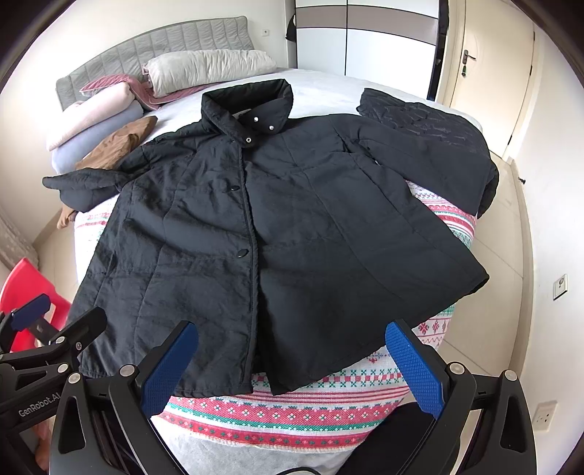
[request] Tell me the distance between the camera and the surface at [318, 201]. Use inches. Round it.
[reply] 14 in
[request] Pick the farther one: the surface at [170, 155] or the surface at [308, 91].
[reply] The surface at [308, 91]
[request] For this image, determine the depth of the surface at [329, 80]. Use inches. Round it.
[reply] 41 in
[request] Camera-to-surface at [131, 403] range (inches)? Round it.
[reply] 2 in
